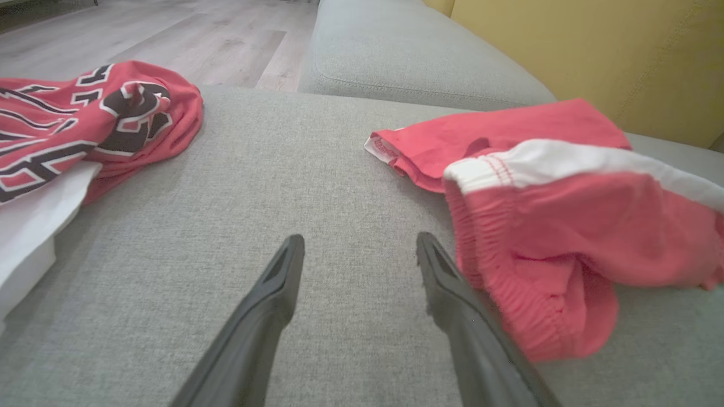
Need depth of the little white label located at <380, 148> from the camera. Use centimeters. About 24.6 cm
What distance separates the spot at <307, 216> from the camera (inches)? About 7.4 in
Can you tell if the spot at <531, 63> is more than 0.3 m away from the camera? Yes
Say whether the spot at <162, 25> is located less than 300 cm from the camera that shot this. Yes
